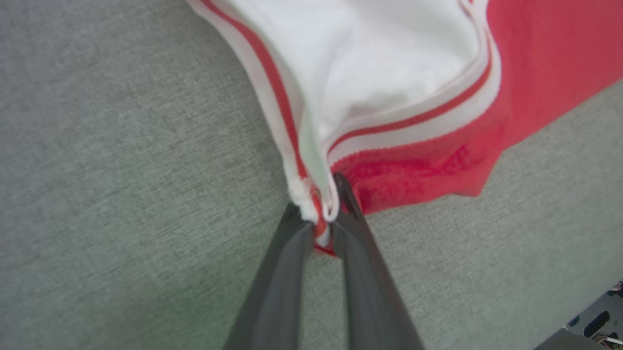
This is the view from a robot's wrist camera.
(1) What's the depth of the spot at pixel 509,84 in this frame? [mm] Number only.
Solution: 103
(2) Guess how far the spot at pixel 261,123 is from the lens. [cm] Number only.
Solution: 9.5
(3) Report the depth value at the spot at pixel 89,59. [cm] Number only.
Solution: 8.6
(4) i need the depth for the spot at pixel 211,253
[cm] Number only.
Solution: 9.7
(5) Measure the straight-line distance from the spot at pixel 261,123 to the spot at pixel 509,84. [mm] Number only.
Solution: 105
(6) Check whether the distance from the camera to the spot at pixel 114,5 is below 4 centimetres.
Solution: no
